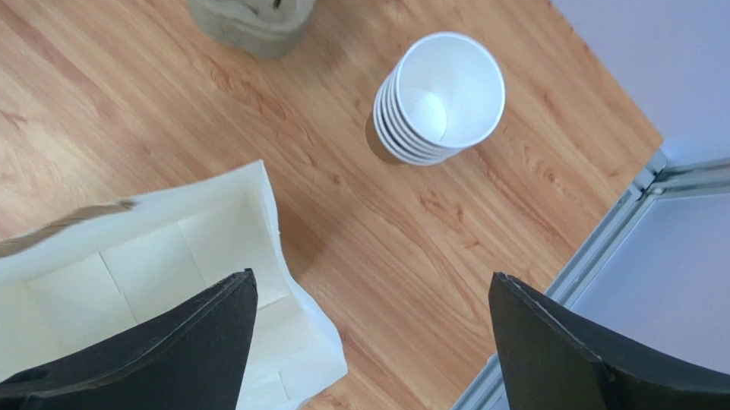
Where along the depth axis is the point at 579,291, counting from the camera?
61.9cm
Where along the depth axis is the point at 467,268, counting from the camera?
53.9cm
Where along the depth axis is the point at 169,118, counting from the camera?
47.3cm
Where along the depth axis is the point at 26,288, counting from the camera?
43.4cm
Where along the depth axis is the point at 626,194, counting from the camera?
62.0cm
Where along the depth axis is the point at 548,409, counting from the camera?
9.8cm
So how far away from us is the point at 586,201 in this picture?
58.1cm
